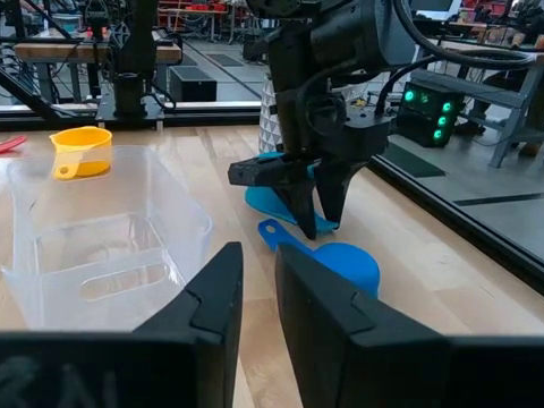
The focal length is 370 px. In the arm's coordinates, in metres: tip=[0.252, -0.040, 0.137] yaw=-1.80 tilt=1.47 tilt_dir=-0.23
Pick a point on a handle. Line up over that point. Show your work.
Handle: pixel (274, 234)
Spot straight below the gripper: below the picture
Offset right in the picture ≈ 0.048 m
Offset up in the picture ≈ 0.241 m
Picture right, in the arm's axes = (cos(yaw), sin(yaw)) = (cos(-1.80), sin(-1.80)) = (-0.227, -0.974)
Picture up, in the arm's axes = (-sin(yaw), cos(yaw)) = (0.974, -0.227)
Move = offset right * picture right + offset up * picture up = 0.048 * (-0.227, -0.974) + 0.241 * (0.974, -0.227) = (0.224, -0.101) m
New position = tip + move = (0.252, -0.040) + (0.224, -0.101) = (0.476, -0.141) m
Distance to move = sqrt(0.224^2 + (-0.101)^2) = 0.246 m
Already lined up (within 0.02 m)? 0.246 >= 0.02, so no
